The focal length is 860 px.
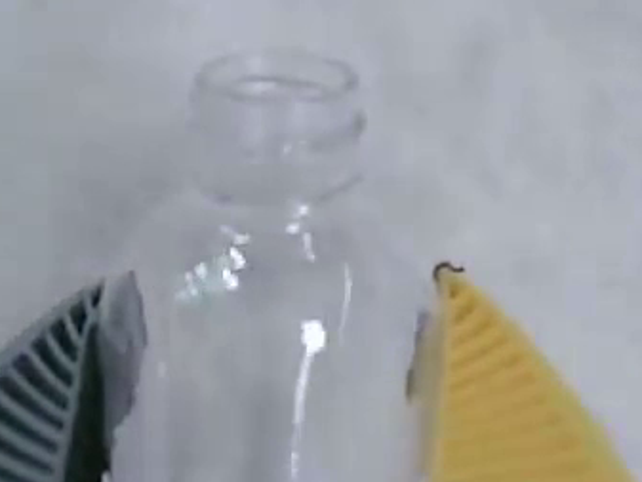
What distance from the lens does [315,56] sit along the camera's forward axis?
0.14m

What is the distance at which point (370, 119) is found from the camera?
0.488ft

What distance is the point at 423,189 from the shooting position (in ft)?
0.50

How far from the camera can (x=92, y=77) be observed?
0.474 ft

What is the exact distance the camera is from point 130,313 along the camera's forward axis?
0.427 feet

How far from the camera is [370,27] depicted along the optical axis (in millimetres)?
144

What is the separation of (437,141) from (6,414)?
0.273ft

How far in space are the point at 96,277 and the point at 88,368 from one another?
0.126ft

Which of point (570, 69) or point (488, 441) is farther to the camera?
point (570, 69)

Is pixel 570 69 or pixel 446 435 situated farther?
pixel 570 69

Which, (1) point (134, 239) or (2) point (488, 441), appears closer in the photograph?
(2) point (488, 441)

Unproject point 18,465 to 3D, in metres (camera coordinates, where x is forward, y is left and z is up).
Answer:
(0.100, 0.035, -0.026)

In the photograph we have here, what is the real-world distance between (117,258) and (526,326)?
7.4 cm

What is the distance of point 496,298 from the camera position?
159 millimetres

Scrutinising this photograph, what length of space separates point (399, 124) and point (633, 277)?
0.162 feet

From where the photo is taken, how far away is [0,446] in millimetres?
101

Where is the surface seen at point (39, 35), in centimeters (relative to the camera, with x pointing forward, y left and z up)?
(14.2, 4.8, 3.5)

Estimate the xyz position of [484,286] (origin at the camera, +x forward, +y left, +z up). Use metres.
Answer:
(0.158, -0.029, -0.008)

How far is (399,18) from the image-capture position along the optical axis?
0.14 m
